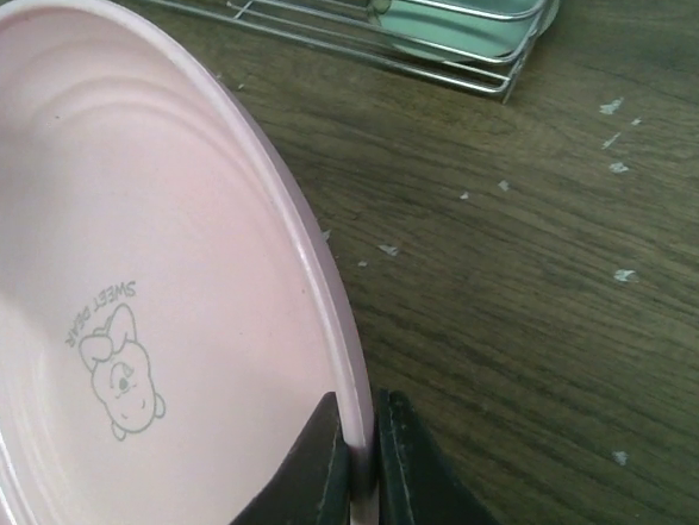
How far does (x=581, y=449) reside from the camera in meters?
0.197

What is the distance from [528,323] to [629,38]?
0.213 meters

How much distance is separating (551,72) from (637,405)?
0.207 meters

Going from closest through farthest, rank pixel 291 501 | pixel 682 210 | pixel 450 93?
pixel 291 501
pixel 682 210
pixel 450 93

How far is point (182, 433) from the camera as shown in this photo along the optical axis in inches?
5.00

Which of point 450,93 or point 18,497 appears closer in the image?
point 18,497

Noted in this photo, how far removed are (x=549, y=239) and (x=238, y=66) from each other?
25.0 cm

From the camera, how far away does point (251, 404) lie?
113 millimetres

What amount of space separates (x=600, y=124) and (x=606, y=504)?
0.665 feet

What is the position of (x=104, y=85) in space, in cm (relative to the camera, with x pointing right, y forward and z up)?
(-6.4, 12.0, 4.6)

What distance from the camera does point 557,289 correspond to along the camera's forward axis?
0.229 m

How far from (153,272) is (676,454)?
0.214 metres

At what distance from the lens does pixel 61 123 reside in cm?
13.2

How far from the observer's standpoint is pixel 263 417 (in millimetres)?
111

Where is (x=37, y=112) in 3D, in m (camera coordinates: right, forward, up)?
(-0.090, 0.134, 0.044)

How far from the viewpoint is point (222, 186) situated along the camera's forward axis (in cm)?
10.9

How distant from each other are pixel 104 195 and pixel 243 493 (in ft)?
0.293

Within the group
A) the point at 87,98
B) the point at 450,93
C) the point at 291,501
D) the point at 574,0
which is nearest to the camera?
the point at 291,501

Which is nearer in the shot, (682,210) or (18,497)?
(18,497)

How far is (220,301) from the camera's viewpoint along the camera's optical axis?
0.116m

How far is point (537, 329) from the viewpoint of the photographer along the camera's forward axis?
8.75 inches

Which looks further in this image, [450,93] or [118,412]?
[450,93]

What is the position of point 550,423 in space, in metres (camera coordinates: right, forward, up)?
(0.089, 0.203, -0.071)
